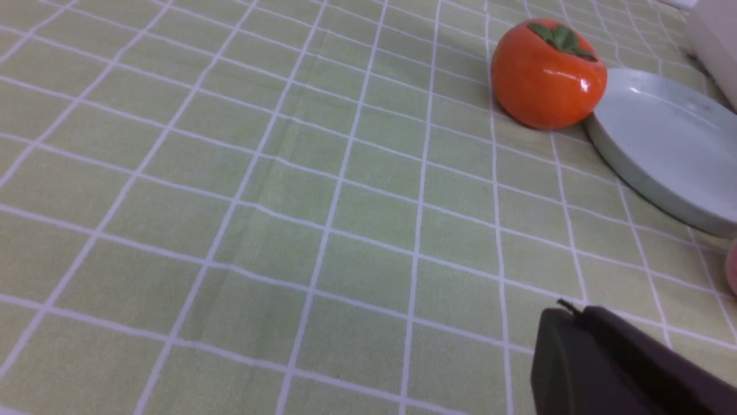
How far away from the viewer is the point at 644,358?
0.305 ft

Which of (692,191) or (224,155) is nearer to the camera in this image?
(224,155)

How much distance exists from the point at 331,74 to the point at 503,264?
6.74 inches

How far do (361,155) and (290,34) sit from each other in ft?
0.409

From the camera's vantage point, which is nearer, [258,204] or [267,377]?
[267,377]

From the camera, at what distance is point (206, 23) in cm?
34.4

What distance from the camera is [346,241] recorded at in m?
0.253

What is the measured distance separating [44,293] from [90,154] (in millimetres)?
77

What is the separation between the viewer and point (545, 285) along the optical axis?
0.274 metres

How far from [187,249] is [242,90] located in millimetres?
123

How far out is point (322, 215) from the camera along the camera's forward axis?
0.259 meters

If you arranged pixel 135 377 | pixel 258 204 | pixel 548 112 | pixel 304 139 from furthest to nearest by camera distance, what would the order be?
pixel 548 112
pixel 304 139
pixel 258 204
pixel 135 377

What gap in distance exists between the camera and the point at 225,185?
254 mm

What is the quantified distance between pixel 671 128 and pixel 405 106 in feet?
0.792

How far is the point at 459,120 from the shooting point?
1.173 feet

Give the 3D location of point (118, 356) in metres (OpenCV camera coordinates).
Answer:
(-0.089, 0.050, 0.184)

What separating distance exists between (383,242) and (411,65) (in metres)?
0.183

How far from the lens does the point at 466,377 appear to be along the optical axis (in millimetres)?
221

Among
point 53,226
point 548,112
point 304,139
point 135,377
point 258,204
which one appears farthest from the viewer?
point 548,112

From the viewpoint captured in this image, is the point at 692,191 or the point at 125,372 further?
the point at 692,191

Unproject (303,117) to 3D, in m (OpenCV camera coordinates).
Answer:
(-0.041, -0.057, 0.308)

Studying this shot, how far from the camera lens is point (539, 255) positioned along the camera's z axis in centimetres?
28.8

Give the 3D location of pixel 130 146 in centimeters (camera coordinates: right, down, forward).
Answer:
(-11.7, -3.2, 25.2)
